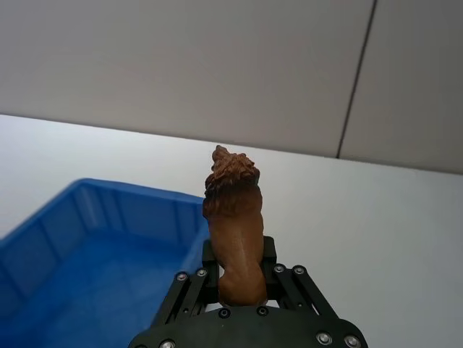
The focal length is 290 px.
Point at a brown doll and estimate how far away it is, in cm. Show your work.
Location: (232, 206)
Edge pixels: (209, 226), (262, 223)
Apparent size = sqrt((262 - 209)^2 + (226 - 223)^2) = 53 px
Actual size: about 2.9 cm
Distance = focal length * actual size / apparent size = 290 * 2.9 / 53 = 15.9 cm
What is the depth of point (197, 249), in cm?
25.3
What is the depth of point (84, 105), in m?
0.606
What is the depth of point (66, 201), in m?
0.316
